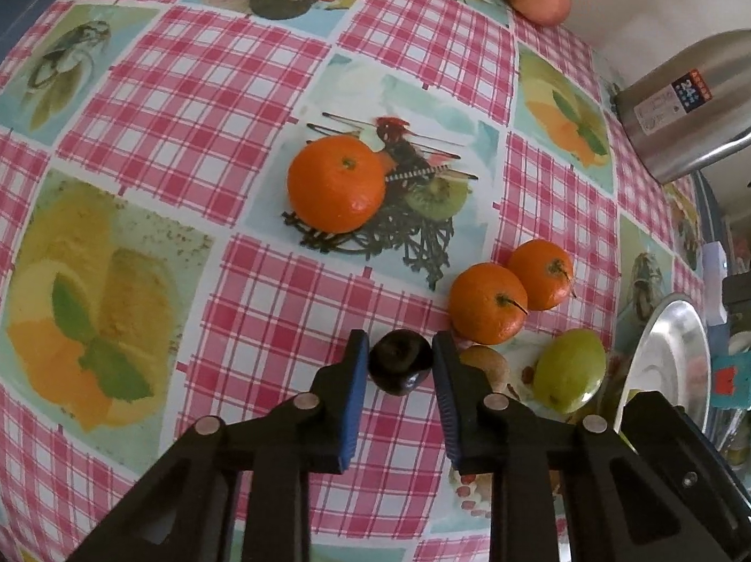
Query: In standard pixel coordinates, does the green fruit at pixel <569, 371> have a smaller x-coordinate than the small dark fruit at pixel <401, 366>?
Result: no
Query: If the green fruit at pixel <569, 371> were shoved straight toward the small dark fruit at pixel <401, 366>, which way would it slide in the camera's view, right or left?
Result: left
